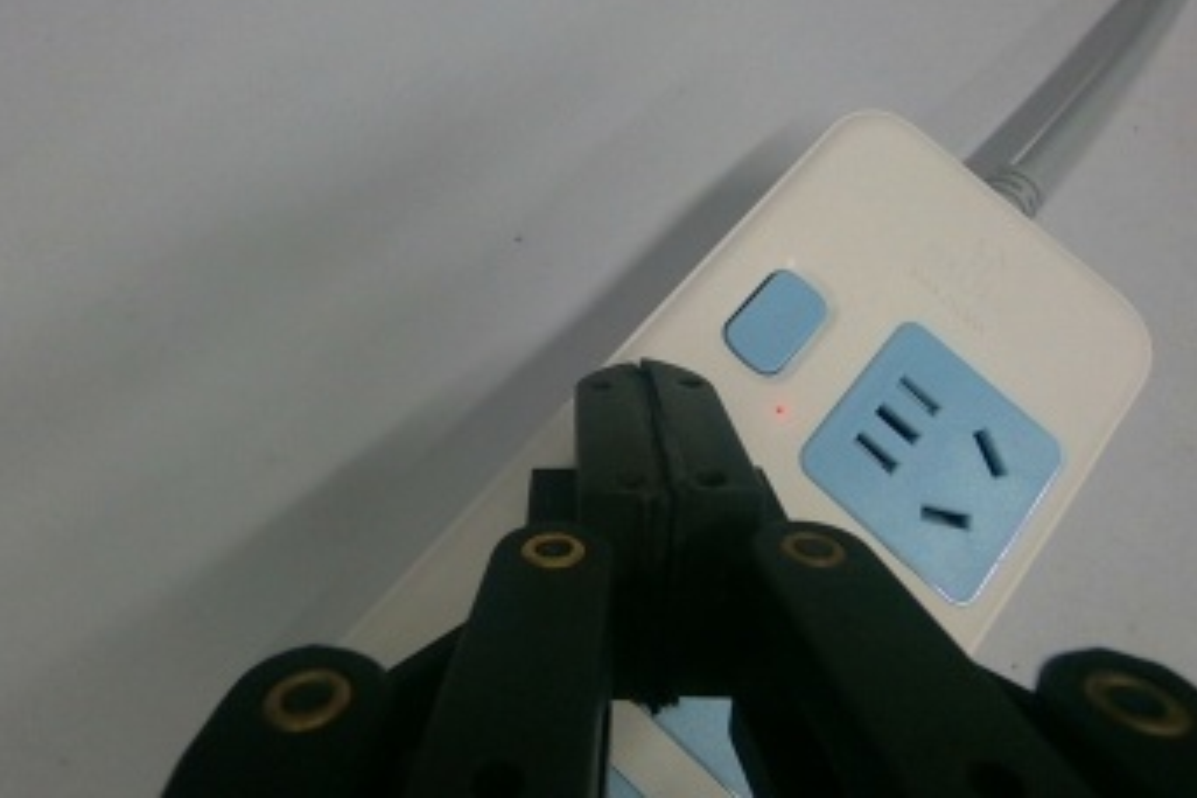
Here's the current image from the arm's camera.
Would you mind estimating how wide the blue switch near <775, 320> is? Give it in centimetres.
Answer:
1.2 centimetres.
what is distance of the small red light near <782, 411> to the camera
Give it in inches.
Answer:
4.8 inches.
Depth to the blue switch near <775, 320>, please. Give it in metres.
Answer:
0.127 metres.
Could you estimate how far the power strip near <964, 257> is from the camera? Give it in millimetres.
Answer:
135 millimetres.
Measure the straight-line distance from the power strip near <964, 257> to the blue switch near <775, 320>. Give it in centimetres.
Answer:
3.9 centimetres.
